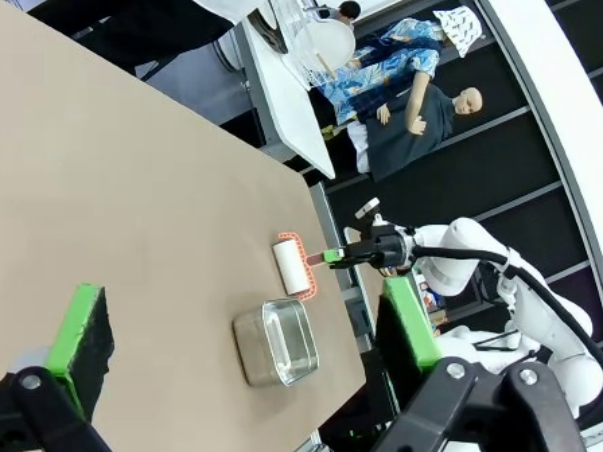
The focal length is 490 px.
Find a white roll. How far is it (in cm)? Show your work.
Pixel: (296, 281)
Endpoints: (283, 241), (299, 292)
Size in pixels = √((299 - 283)² + (292 - 241)²) = 53 px
Actual size ≈ 10.4 cm
Distance from the camera = focal length × actual size / size in pixels = 490 × 10.4 / 53 = 96.2 cm
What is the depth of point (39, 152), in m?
0.463
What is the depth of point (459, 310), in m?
3.854
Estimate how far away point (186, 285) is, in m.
0.609
